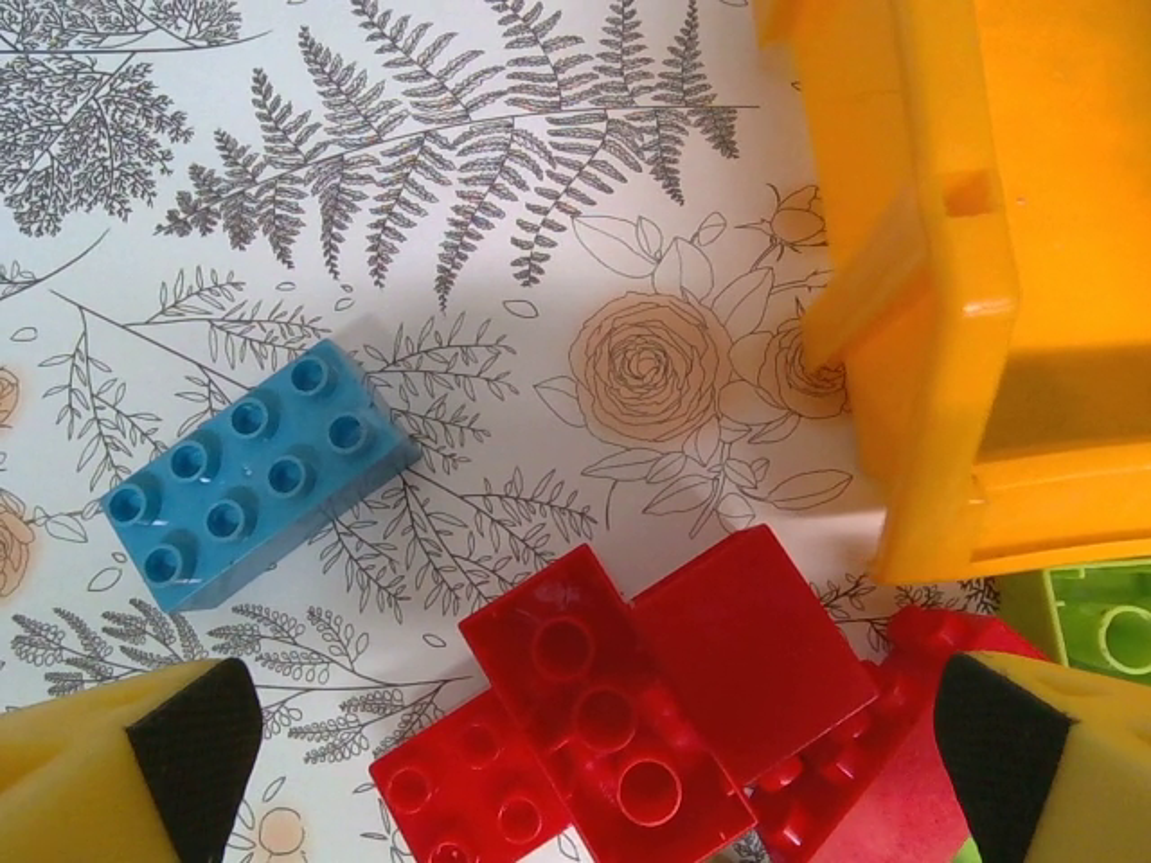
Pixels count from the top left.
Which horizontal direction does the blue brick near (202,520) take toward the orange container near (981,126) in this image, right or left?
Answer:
right
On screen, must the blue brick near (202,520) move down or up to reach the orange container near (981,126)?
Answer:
up
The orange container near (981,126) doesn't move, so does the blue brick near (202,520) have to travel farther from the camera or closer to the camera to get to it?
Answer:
closer
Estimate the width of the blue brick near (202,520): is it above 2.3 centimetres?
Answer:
yes
